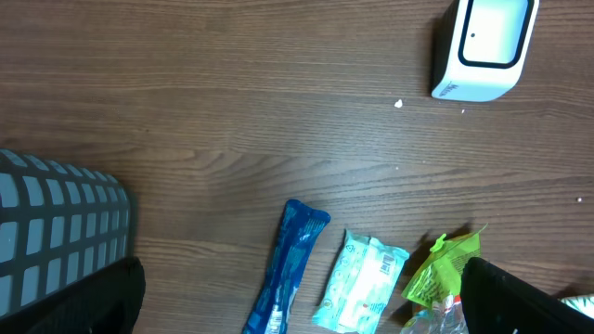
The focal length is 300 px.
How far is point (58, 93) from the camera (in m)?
0.427
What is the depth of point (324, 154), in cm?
41.4
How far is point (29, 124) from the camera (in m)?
0.425
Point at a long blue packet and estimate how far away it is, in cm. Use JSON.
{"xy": [306, 221], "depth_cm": 37.7}
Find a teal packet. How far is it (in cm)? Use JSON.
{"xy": [369, 263], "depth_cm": 37.3}
